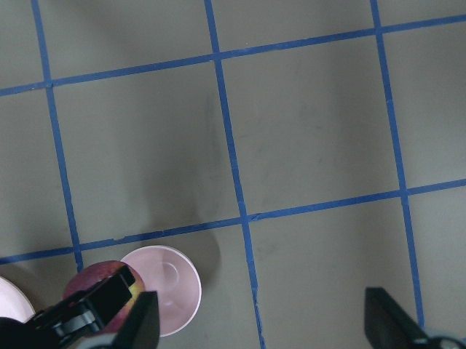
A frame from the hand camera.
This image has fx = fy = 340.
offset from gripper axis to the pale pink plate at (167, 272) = left: 0.111 m and down: 0.116 m
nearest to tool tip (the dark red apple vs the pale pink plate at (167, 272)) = the dark red apple
